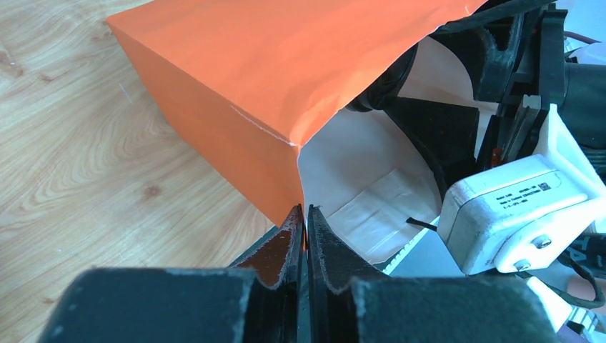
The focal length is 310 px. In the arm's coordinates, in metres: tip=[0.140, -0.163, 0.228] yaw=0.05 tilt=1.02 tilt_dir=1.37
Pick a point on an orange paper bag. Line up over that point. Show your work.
Orange paper bag: at (253, 67)
Going straight down, the gripper lands at: (231, 203)
Error right in the picture: about -0.027 m (measured parallel to the ground, though from here the point appears right of the landing spot)
Error up in the picture: about 0.067 m
Picture right, in the arm's axes = (cos(yaw), sin(yaw)) = (cos(0.05), sin(0.05)) = (0.999, 0.050)
Picture up, in the arm's axes = (-sin(yaw), cos(yaw)) = (-0.050, 0.999)
Move = error right * picture right + error up * picture up = -0.027 * (0.999, 0.050) + 0.067 * (-0.050, 0.999) = (-0.030, 0.066) m
Goal = tip + move = (0.140, -0.163) + (-0.030, 0.066) = (0.110, -0.097) m
Length of the move = sqrt((-0.030)^2 + 0.066^2) = 0.072 m
Lined up before moving (within 0.02 m)? 0.072 >= 0.02, so no
